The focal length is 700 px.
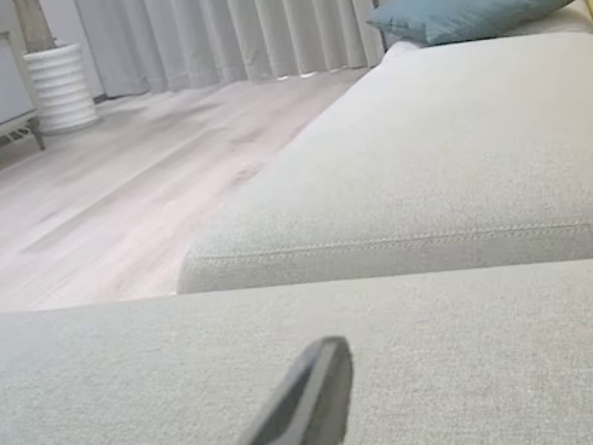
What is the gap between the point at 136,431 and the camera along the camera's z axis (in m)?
0.404

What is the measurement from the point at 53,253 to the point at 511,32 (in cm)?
131.5

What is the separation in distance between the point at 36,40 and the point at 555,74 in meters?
3.061

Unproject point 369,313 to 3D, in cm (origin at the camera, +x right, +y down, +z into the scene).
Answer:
(4.8, 6.0, 47.2)

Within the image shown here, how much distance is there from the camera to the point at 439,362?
381mm

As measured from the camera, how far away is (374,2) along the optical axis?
3816 millimetres

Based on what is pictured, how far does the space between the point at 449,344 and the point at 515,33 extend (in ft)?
4.913

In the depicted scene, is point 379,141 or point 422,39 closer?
point 379,141

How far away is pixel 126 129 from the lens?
3.556 m

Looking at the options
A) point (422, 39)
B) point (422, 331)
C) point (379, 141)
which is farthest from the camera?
point (422, 39)

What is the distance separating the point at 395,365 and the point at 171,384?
138 millimetres

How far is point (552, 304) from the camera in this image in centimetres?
41.3

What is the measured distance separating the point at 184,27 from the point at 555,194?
3.773 metres

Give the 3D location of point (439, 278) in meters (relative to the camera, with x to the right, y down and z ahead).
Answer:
(0.102, 0.040, 0.506)

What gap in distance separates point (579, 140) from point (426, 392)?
536 mm

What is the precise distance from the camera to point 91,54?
4.454m

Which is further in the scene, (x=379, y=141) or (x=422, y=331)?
(x=379, y=141)

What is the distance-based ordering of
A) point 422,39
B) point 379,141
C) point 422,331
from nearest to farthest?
point 422,331 → point 379,141 → point 422,39

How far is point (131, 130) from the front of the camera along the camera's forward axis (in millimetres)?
3462

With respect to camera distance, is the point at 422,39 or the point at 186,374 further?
the point at 422,39

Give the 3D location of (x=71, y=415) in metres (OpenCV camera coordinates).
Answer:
(-0.127, 0.113, 0.440)

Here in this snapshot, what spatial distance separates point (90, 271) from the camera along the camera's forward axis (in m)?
1.855

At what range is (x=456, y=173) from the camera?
756mm
